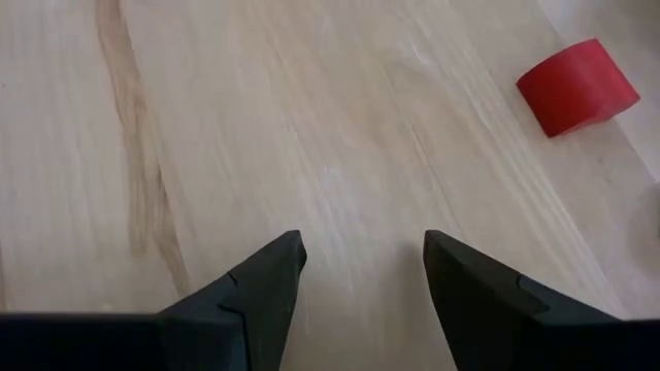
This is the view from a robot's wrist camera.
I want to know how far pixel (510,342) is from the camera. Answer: 62 mm
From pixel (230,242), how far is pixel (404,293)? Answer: 59 mm
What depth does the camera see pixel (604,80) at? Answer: 127 mm
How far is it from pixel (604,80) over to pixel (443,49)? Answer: 62 mm
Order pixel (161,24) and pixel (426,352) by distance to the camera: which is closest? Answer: pixel (426,352)
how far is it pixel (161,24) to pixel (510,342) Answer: 147 mm
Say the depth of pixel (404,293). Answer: 109 mm
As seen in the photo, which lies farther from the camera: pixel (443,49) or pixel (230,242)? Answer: pixel (443,49)
